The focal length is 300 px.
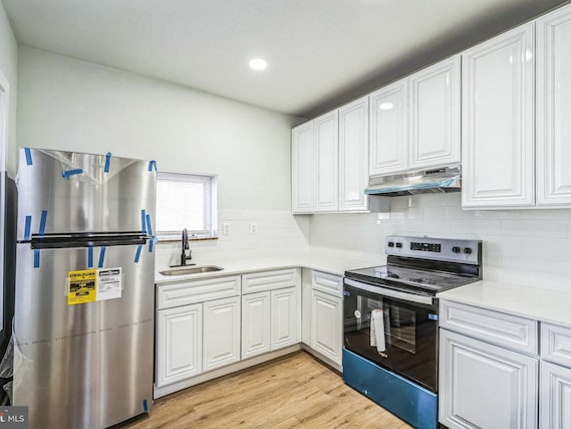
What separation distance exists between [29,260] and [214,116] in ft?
6.58

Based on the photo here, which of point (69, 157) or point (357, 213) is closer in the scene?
point (69, 157)

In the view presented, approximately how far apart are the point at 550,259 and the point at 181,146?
295cm

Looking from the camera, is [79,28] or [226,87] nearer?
[79,28]

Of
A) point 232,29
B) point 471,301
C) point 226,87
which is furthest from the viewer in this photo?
point 226,87

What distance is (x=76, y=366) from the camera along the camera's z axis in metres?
1.80

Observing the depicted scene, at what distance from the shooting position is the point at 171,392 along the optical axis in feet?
7.65

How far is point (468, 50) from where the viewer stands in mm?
1973

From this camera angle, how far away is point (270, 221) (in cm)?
347

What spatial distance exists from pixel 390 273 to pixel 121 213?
199 centimetres

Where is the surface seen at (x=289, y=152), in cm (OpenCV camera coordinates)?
(5, -75, 366)

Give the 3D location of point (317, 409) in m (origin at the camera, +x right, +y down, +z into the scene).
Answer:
(0.23, 1.39, 2.17)

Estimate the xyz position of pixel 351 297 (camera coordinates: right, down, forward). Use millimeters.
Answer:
(522, 659, 2416)

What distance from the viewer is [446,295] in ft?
5.98

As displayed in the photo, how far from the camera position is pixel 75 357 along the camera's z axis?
5.90 feet

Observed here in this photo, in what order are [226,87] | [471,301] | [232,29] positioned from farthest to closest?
[226,87], [232,29], [471,301]

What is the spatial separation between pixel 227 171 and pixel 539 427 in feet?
9.51

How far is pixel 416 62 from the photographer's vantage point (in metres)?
2.48

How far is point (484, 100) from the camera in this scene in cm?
191

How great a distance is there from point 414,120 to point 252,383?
2.44 metres

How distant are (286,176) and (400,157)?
60.1 inches

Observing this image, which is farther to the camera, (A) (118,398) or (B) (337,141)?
(B) (337,141)

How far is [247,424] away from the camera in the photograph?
201 cm
